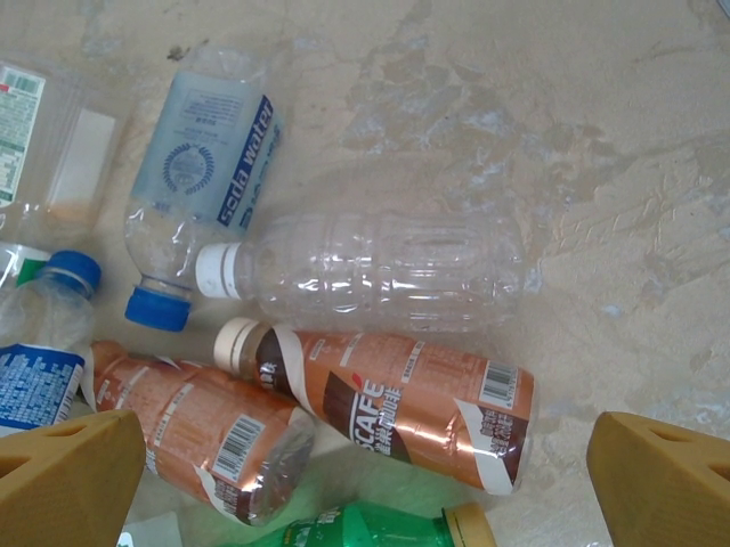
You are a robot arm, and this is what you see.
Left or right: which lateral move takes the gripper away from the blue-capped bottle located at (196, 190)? right
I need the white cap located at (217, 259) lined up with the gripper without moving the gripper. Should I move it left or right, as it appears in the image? right
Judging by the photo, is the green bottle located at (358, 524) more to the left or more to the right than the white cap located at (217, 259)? right
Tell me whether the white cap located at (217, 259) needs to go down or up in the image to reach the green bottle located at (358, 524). down
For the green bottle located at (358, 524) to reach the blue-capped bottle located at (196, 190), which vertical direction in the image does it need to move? up
